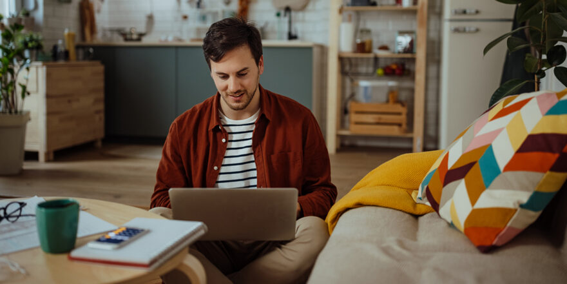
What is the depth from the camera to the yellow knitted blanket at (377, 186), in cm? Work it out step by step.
Opposite edges: (329, 231), (442, 151)
Real size parallel to the image plane ~ 43.3 cm
Size in pixels = sqrt((442 - 329)**2 + (231 - 151)**2) = 138 px
Focal length ~ 550 px
Depth = focal length * real size / size in pixels = 550 * 43.3 / 138 = 172.6 cm
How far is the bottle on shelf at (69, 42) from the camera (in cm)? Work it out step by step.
Opposite edges: (69, 29), (70, 61)
Real size parallel to the image plane ~ 28.2 cm
Size in pixels = sqrt((70 - 69)**2 + (61 - 29)**2) = 32 px
Depth = focal length * real size / size in pixels = 550 * 28.2 / 32 = 484.7 cm
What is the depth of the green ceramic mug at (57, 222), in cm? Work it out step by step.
Opposite edges: (57, 199), (57, 253)
Real size parallel to the image plane ~ 10.3 cm
Size in pixels = 253 - 199 = 54 px
Depth = focal length * real size / size in pixels = 550 * 10.3 / 54 = 104.9 cm
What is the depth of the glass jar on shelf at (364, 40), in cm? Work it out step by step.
Opposite edges: (363, 28), (363, 53)
Real size parallel to the image plane ~ 21.6 cm
Size in pixels = 53 - 28 = 25 px
Depth = focal length * real size / size in pixels = 550 * 21.6 / 25 = 475.2 cm
